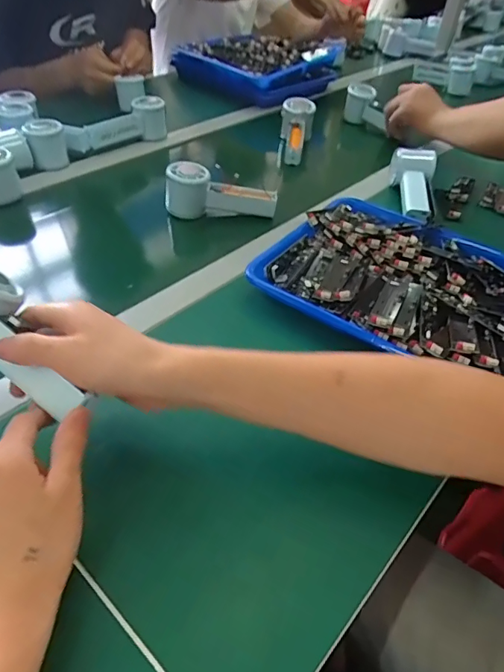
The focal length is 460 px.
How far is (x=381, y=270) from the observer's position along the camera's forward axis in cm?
51.3

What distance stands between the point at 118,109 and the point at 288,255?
0.58 metres

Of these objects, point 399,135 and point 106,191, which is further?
point 106,191

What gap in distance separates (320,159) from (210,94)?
307mm

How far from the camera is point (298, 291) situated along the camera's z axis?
0.51 meters

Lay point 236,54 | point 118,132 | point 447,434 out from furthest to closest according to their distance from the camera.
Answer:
point 236,54 → point 118,132 → point 447,434

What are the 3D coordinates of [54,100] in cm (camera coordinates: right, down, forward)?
(-42.7, -51.0, 99.5)

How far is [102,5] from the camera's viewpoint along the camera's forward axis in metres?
0.99

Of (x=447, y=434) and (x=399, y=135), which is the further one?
(x=399, y=135)

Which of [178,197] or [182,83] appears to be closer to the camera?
[178,197]

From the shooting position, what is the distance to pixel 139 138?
81.0 cm

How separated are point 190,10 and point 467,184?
88.0 cm

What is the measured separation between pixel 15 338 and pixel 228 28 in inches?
51.78

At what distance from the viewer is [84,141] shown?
0.73m

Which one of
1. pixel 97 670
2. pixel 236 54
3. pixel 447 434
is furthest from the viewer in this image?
pixel 236 54

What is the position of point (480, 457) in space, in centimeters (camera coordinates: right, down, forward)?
(15.5, 8.2, 31.3)

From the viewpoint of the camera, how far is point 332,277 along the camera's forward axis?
51.3cm

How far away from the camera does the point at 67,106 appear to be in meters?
1.00

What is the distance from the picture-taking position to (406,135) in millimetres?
833

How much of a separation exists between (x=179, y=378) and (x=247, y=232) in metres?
0.38

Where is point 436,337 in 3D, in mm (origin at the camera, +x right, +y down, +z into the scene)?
(183, 2, 455)

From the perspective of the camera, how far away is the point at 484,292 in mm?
528

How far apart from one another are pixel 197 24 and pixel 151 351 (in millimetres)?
1218
